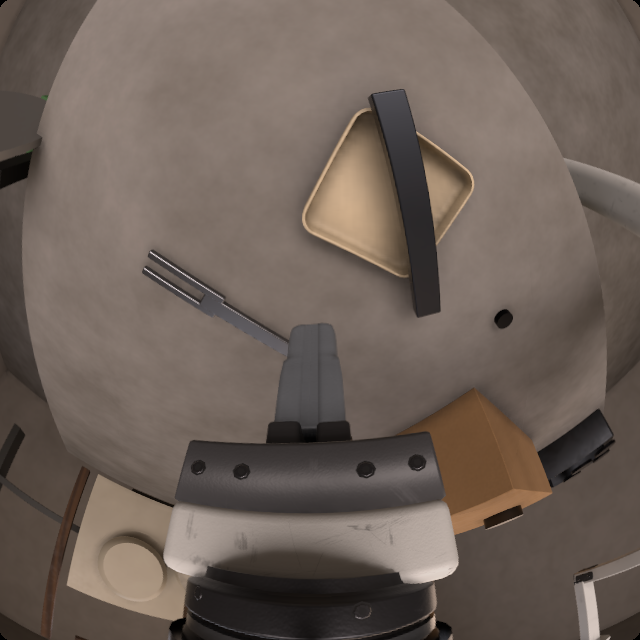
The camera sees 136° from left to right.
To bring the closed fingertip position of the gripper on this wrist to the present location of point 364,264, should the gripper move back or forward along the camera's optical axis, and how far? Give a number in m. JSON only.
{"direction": "forward", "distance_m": 0.154}

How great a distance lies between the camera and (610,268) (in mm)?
1017

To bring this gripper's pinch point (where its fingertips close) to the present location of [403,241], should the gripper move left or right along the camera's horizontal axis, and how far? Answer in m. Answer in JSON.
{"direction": "right", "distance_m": 0.081}

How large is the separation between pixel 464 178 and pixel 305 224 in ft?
0.539

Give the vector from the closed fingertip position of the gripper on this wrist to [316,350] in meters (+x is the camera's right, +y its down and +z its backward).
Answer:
(0.002, 0.004, 0.020)

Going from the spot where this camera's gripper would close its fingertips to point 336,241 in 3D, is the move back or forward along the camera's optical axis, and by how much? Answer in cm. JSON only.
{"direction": "forward", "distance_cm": 11.7}

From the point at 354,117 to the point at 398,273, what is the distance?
0.156 m

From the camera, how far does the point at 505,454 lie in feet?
1.050

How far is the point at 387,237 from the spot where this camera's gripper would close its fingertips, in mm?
176

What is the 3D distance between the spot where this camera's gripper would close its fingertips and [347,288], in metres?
0.180

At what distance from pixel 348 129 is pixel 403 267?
152mm

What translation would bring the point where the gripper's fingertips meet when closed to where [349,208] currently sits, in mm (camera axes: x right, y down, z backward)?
(31, -116, -114)

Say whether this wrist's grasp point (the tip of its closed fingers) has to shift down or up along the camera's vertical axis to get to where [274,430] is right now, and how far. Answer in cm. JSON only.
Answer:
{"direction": "down", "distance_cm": 2.6}

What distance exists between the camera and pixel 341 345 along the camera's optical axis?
0.354 m

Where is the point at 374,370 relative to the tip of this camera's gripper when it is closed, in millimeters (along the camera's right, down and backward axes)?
(83, 66, -254)

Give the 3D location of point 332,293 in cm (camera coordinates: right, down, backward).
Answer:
(1.4, -3.0, -30.6)

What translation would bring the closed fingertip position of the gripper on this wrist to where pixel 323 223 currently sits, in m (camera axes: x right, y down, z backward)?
(0.006, -0.103, -0.123)

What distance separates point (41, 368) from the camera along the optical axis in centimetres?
42.6

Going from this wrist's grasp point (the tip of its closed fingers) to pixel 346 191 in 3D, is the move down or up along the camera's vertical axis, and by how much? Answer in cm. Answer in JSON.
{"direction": "up", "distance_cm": 12.9}

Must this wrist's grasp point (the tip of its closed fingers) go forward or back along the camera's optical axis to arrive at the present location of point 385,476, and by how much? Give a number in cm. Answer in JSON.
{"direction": "back", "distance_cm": 7.4}
